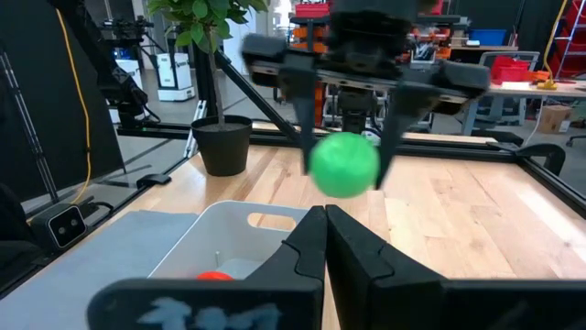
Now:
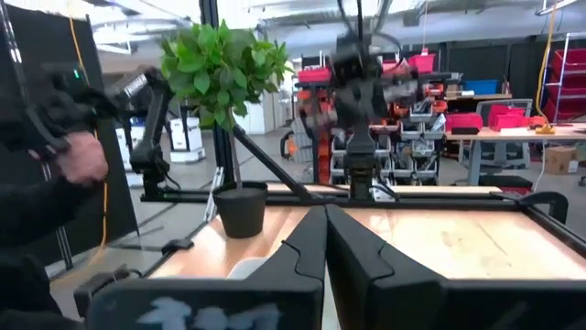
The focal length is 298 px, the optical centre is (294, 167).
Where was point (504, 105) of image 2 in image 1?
[509, 57]
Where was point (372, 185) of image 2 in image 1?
[365, 128]
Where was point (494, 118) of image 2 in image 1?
[497, 70]
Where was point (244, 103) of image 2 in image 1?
[227, 20]
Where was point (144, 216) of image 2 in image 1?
[131, 154]
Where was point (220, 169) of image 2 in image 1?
[202, 102]
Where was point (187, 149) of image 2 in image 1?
[175, 87]
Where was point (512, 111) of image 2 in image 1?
[516, 63]
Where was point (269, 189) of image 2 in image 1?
[255, 126]
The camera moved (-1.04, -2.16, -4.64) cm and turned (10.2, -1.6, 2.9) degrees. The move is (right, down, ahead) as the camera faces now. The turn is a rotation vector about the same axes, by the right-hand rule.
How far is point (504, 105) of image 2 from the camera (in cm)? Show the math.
In image 1: (509, 57)
Lens distortion: small
With the camera's turn undone = (509, 57) rotated by (-10.2, 1.6, -2.9) degrees = (506, 102)
Parallax in y = 102 − 105 = -3 px, too small to triangulate
Estimated depth ≈ 246.8 cm
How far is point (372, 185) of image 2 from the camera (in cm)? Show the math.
In image 1: (365, 128)
Lens distortion: small
With the camera's turn undone = (365, 128) rotated by (-10.2, 1.6, -2.9) degrees = (373, 177)
Parallax in y = 177 − 185 = -8 px, too small to triangulate
Estimated depth ≈ 77.6 cm
